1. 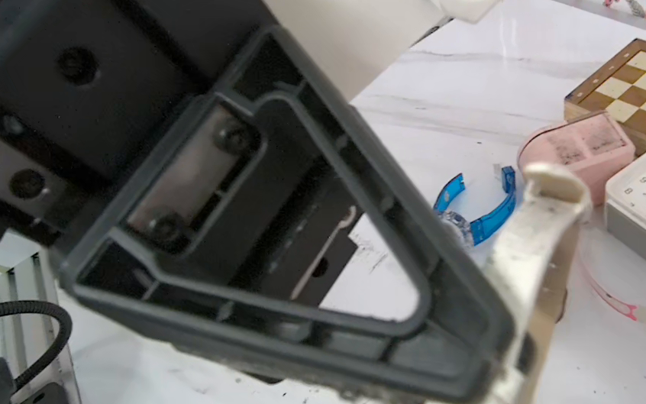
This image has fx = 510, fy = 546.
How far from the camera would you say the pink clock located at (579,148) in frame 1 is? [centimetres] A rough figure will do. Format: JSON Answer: {"estimate_cm": 41}
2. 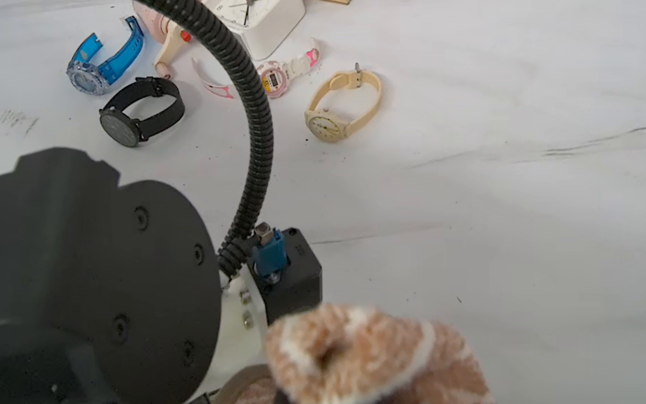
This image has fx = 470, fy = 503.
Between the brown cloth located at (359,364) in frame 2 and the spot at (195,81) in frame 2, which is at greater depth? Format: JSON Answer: {"estimate": "spot at (195,81) in frame 2"}
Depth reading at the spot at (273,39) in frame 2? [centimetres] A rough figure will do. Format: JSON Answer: {"estimate_cm": 46}
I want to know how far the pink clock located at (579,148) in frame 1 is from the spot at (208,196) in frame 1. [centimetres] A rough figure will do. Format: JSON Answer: {"estimate_cm": 39}
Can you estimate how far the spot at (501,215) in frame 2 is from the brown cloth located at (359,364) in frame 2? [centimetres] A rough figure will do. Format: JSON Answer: {"estimate_cm": 29}
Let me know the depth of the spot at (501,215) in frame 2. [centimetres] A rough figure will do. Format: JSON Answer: {"estimate_cm": 34}
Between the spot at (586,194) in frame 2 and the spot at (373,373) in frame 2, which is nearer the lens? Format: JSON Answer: {"estimate": "spot at (373,373) in frame 2"}
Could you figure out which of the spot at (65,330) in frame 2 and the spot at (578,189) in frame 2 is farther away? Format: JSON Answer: {"estimate": "spot at (578,189) in frame 2"}
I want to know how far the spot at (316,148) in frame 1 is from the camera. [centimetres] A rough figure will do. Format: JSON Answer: {"estimate_cm": 11}
